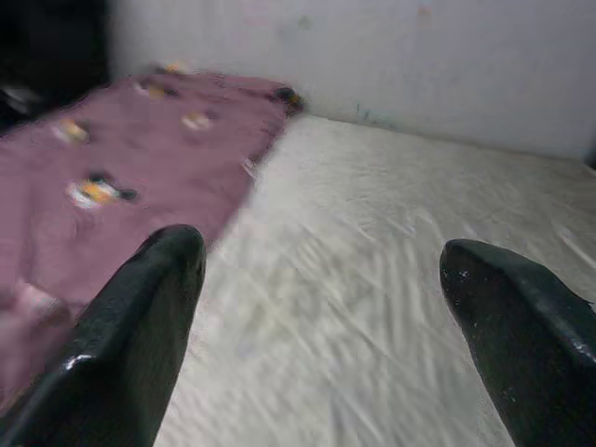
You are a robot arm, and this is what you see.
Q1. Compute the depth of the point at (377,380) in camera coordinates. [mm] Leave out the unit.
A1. 499

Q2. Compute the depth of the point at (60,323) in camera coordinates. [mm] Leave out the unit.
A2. 400

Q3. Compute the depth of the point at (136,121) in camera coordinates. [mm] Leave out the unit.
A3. 1069

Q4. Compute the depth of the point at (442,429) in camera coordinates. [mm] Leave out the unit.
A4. 453

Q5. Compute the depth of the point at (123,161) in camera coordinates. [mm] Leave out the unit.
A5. 881

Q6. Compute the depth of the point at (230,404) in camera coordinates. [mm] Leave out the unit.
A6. 447

